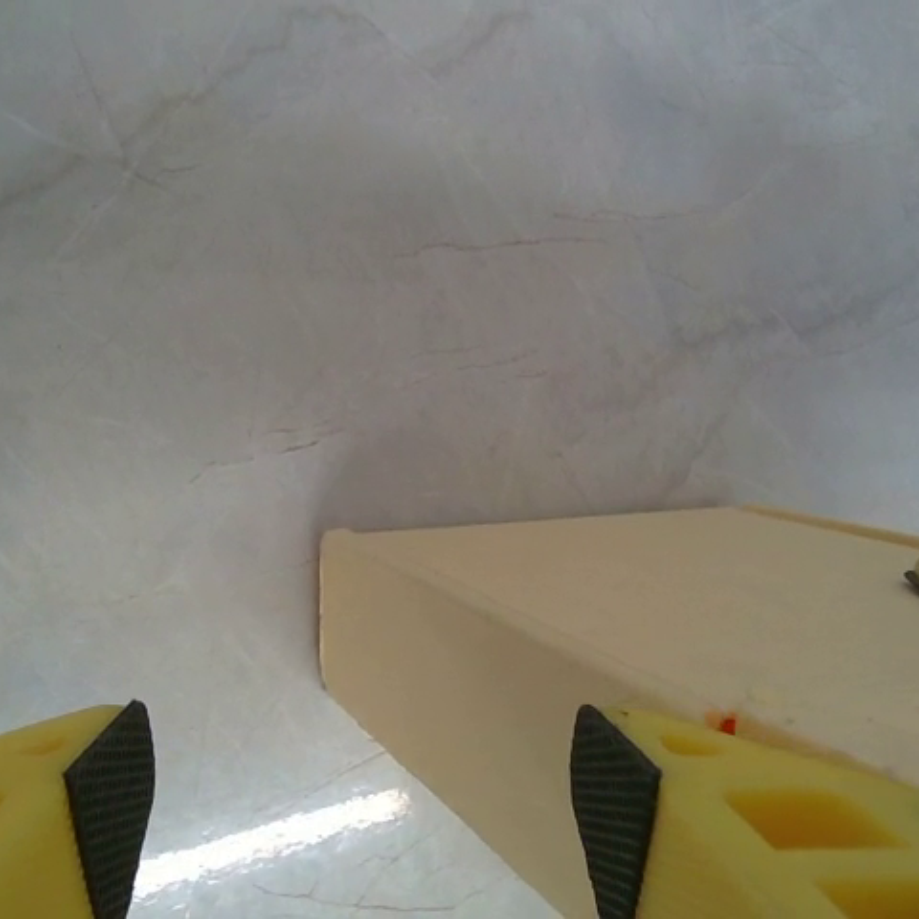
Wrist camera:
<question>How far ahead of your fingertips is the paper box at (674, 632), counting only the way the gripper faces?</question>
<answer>Roughly 2.7 cm</answer>
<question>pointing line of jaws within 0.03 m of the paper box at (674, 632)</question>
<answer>No</answer>
